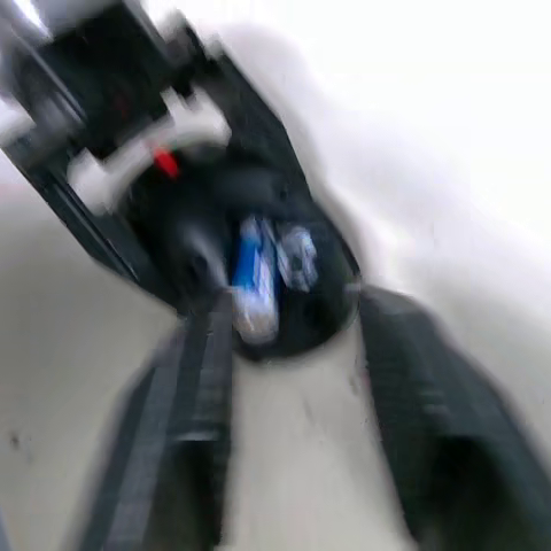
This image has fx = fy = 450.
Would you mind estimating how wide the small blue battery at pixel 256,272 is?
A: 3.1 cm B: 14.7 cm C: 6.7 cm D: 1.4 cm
D
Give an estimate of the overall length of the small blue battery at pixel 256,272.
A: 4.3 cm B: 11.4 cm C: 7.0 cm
A
